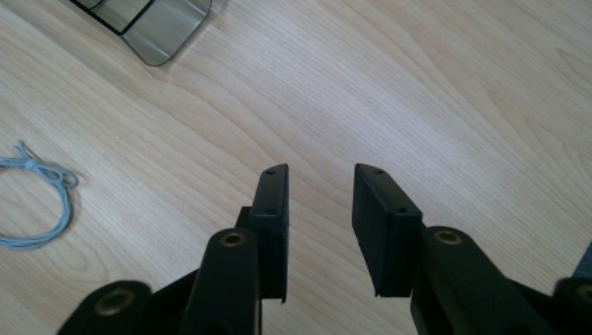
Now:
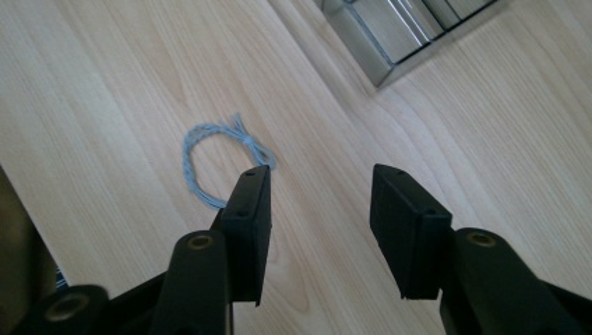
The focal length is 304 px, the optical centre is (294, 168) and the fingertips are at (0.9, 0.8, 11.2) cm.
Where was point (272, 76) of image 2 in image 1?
[49, 91]
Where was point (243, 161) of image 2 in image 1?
[42, 188]
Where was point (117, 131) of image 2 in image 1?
out of view
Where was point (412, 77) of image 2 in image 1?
[195, 45]
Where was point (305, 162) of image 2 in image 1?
[109, 166]
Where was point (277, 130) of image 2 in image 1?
[69, 144]
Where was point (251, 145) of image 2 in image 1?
[34, 168]
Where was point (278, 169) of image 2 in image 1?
[82, 183]
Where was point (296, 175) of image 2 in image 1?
[104, 182]
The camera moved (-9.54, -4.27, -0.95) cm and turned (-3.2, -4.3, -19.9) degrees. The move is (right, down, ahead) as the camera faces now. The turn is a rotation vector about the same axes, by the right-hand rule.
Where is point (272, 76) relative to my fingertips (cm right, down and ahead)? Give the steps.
Same point in image 1: (49, 91)
Lens distortion: small
Corrected for the turn = (49, 91) rotated by (3.2, 4.3, 19.9) degrees = (121, 4)
Shift in x = 121 - 272 = -151 px
Pixels from centre = 121 - 294 = -173 px
Depth = (focal length × move right - pixels from centre × move ahead) / shift = (304 × (-9.54) - (-173) × (-0.95)) / (-151) = (-2900.16 - 164.35) / (-151) = -3064.51 / (-151) = 20.3 cm
Right of the camera = (x - centre x) × depth / focal length = (272 - 294) × 20.3 / 304 = -1.5 cm
Down from the camera = (y - centre y) × depth / focal length = (76 - 168) × 20.3 / 304 = -6.1 cm
Offset = (right, down, depth) - fingertips = (-1.5, -6.1, 20.3) - (0.9, 0.8, 11.2) = (-2.4, -6.9, 9.1) cm
Between the fingers? no
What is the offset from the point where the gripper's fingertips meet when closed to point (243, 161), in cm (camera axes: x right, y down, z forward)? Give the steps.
Same point in image 1: (42, 188)
Lens distortion: small
Corrected for the turn = (42, 188) rotated by (3.2, 4.3, 19.9) degrees = (87, 92)
Shift in x = 87 - 243 = -156 px
Pixels from centre = 87 - 294 = -207 px
Depth = (focal length × move right - pixels from centre × move ahead) / shift = (304 × (-9.54) - (-207) × (-0.95)) / (-156) = (-2900.16 - 196.65) / (-156) = -3096.81 / (-156) = 19.9 cm
Right of the camera = (x - centre x) × depth / focal length = (243 - 294) × 19.9 / 304 = -3.3 cm
Down from the camera = (y - centre y) × depth / focal length = (161 - 168) × 19.9 / 304 = -0.5 cm
Offset = (right, down, depth) - fingertips = (-3.3, -0.5, 19.9) - (0.9, 0.8, 11.2) = (-4.2, -1.3, 8.7) cm
Between the fingers? no
